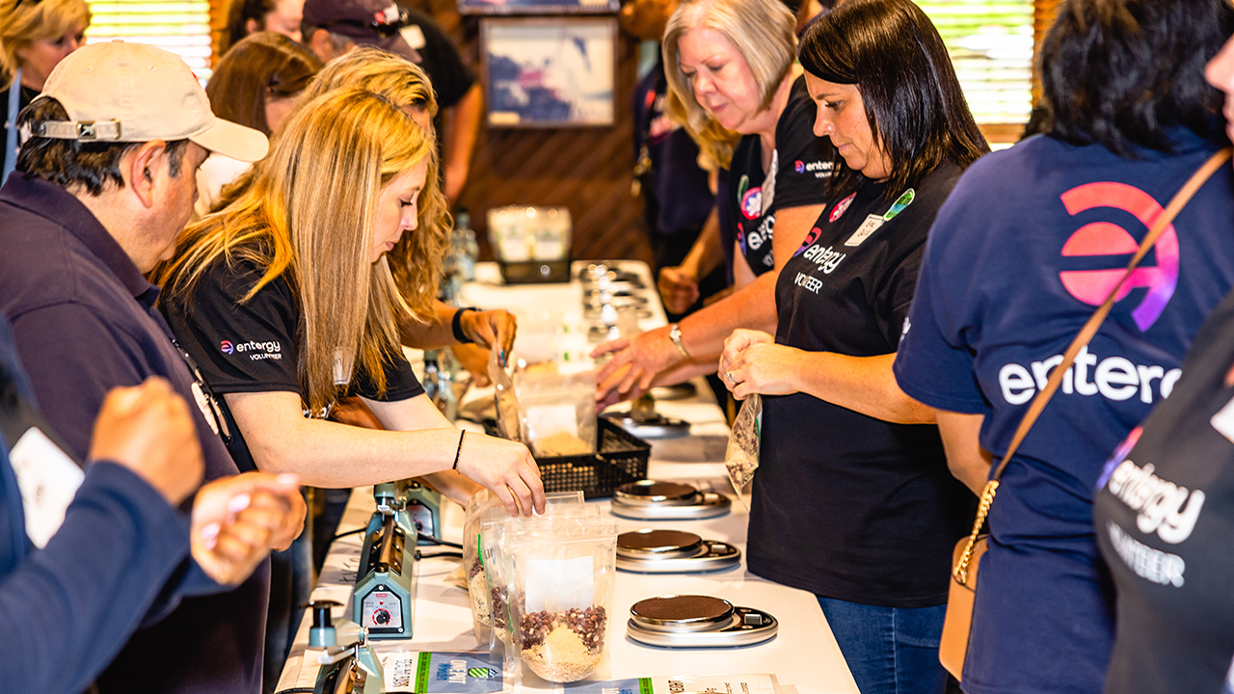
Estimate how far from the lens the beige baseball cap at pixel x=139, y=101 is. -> 184 cm
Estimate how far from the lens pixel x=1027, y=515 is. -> 175 cm
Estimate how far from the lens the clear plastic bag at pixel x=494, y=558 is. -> 203 cm
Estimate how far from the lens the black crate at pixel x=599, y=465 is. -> 264 cm
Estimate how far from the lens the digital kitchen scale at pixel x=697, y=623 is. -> 210 cm
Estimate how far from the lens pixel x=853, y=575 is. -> 224 cm
